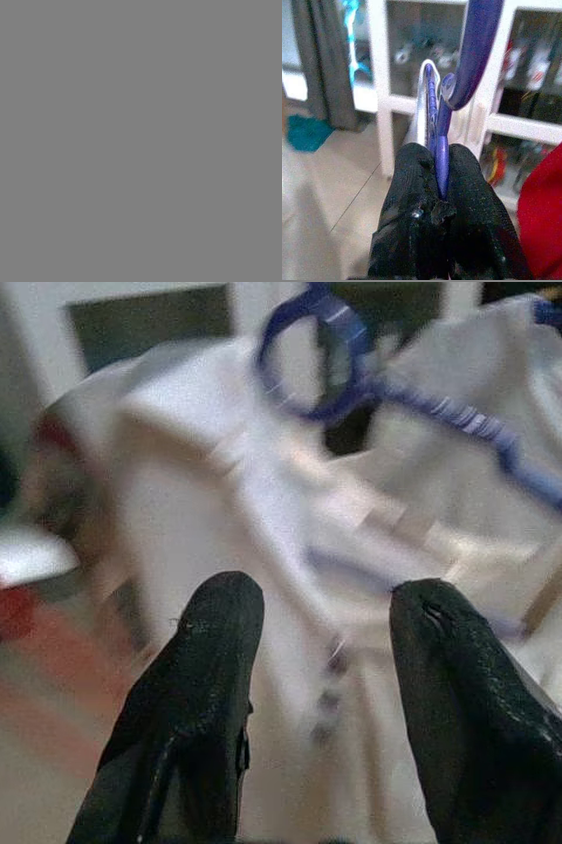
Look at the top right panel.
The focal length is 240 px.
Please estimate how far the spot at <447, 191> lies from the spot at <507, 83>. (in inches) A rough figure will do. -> 28 in
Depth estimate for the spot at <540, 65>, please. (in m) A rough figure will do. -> 0.67 m
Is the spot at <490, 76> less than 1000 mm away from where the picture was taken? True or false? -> true
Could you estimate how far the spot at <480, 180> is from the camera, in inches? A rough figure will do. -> 3 in
